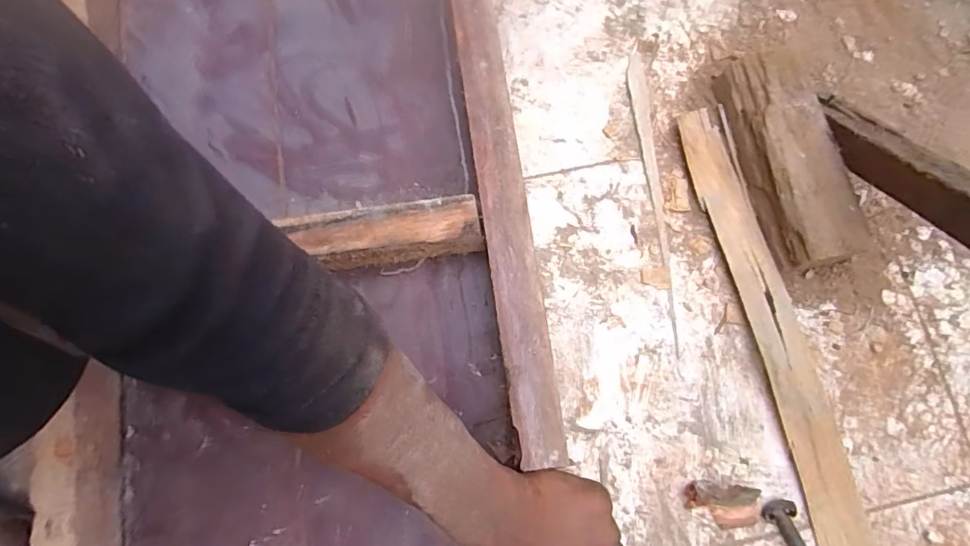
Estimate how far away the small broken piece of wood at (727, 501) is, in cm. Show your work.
Edges: (685, 502), (760, 511)
Physical span: about 7.2 cm
Apparent span = sqrt((760 - 685)^2 + (511 - 502)^2) = 76 px
Focal length: about 500 px
Depth = focal length * physical span / apparent span = 500 * 7.2 / 76 = 47.4 cm
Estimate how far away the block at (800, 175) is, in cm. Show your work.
Edges: (749, 55), (828, 264)
Physical span: about 23.4 cm
Apparent span = sqrt((828 - 749)^2 + (264 - 55)^2) = 223 px
Depth = focal length * physical span / apparent span = 500 * 23.4 / 223 = 52.5 cm
